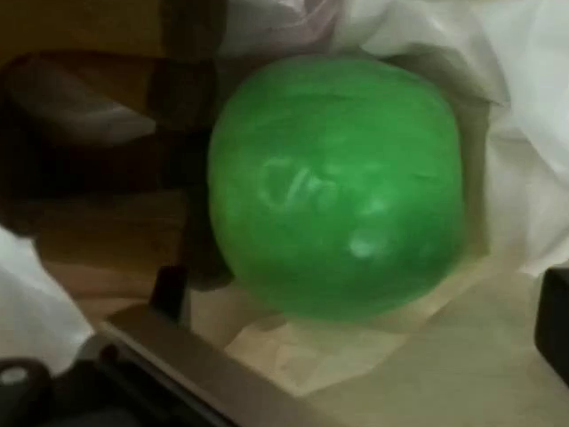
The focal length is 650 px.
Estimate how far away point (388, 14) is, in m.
0.17
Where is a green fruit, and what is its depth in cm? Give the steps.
Position in the image: (333, 149)
Opposite edges: (336, 58), (336, 318)
Size in pixels = 318 - 58 = 260 px
True size ≈ 7.1 cm
Distance from the camera = focal length * true size / size in pixels = 650 * 7.1 / 260 = 17.8 cm
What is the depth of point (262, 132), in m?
0.17
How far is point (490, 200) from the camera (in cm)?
18.8
